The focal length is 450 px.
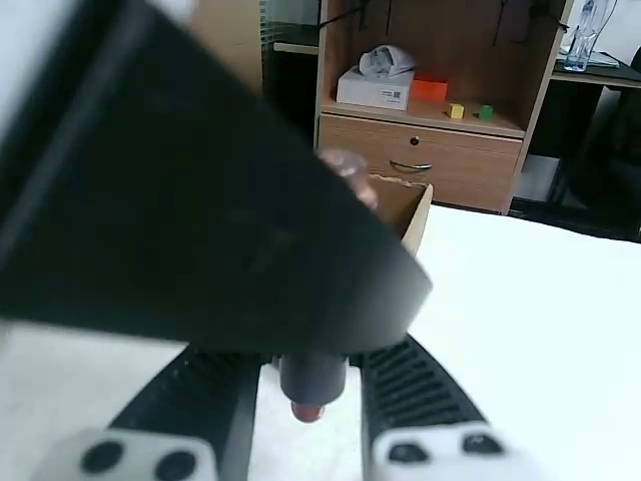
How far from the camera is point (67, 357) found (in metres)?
0.29

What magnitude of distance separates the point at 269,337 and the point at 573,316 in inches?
14.64

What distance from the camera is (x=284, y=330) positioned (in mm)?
73

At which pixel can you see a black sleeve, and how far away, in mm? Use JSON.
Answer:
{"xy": [312, 381], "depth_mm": 133}

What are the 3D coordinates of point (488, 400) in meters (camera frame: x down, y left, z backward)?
(0.101, -0.101, -0.288)

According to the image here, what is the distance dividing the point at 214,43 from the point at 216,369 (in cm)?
169.8

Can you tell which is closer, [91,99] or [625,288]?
[91,99]

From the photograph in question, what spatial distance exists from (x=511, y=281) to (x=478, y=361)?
11.9 centimetres

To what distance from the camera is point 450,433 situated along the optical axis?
0.08 meters

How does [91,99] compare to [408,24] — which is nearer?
[91,99]

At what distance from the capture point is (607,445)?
0.873ft

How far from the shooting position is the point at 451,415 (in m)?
0.09

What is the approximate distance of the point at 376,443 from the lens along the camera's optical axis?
79 millimetres

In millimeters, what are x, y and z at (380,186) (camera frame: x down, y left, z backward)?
(-54, -51, -449)

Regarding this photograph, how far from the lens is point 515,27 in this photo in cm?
163.2

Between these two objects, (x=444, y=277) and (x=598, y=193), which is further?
(x=598, y=193)

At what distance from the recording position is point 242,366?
0.335 ft

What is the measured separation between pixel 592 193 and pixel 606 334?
190.3 cm
